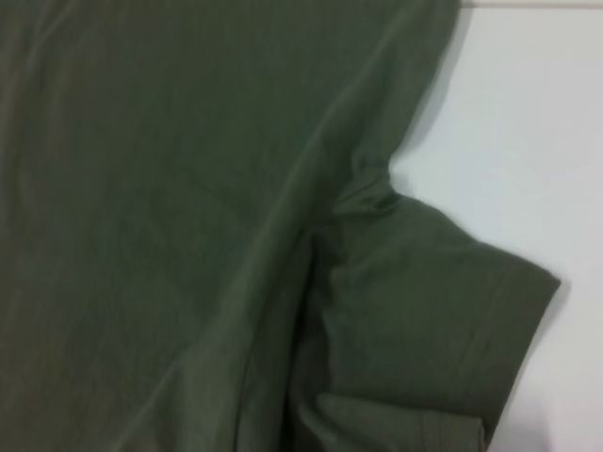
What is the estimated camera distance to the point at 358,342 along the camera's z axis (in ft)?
0.762

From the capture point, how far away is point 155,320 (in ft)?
0.841

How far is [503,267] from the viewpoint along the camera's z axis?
0.233 meters

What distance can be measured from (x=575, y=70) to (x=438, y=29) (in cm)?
7.1

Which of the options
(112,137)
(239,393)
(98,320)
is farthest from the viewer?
(112,137)

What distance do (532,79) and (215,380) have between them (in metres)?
0.202

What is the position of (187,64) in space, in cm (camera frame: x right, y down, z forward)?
(-6.9, -9.4, 33.1)

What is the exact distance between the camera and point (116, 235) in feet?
0.935

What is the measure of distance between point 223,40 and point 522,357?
23.5 centimetres

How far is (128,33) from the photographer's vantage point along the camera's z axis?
1.164ft

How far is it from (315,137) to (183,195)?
7.2 cm

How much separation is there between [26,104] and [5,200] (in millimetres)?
67

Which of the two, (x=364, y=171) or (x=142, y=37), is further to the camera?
(x=142, y=37)

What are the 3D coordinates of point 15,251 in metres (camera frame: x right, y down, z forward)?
(-0.150, 0.013, 0.296)

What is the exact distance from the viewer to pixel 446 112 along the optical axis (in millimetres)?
279

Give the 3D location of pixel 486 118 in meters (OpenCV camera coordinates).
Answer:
(0.085, -0.052, 0.272)

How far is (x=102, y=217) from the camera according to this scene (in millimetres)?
293

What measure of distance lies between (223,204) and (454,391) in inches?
5.36

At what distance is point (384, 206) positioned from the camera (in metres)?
0.258

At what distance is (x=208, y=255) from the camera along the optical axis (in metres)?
0.267

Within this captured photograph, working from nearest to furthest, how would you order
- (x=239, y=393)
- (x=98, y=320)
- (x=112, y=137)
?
(x=239, y=393) < (x=98, y=320) < (x=112, y=137)

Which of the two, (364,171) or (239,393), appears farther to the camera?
(364,171)

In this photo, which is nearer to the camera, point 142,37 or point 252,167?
point 252,167
